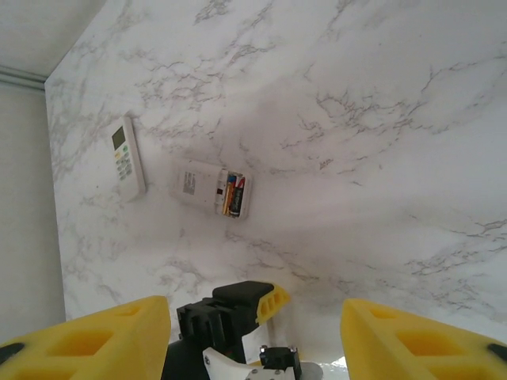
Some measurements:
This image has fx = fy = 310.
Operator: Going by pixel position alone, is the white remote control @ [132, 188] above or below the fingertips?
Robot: above
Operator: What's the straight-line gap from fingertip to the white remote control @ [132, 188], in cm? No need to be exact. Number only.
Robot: 42
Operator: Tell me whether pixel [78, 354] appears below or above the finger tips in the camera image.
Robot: below
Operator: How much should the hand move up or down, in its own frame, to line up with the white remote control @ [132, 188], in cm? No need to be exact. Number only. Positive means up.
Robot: -12
